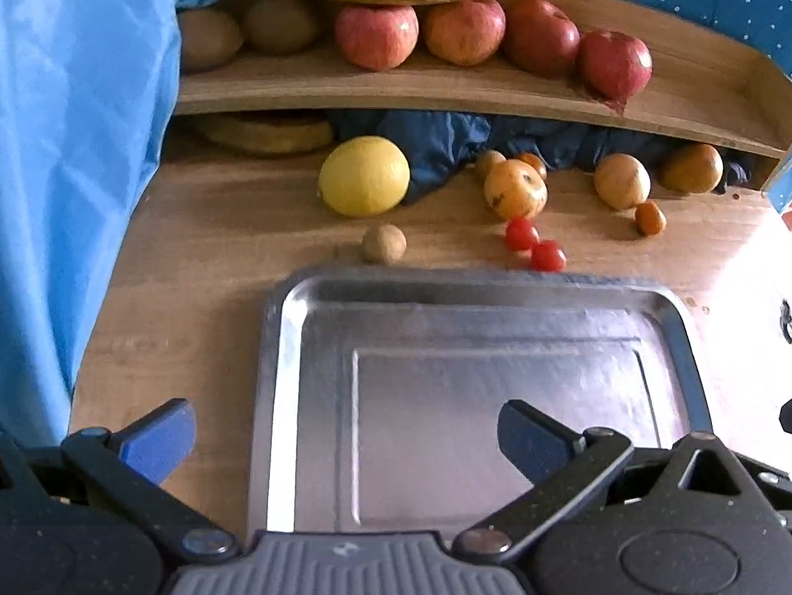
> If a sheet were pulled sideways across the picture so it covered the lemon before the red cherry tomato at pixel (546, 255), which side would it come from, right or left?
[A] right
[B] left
[B] left
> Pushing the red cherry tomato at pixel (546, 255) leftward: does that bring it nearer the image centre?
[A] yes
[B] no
[A] yes
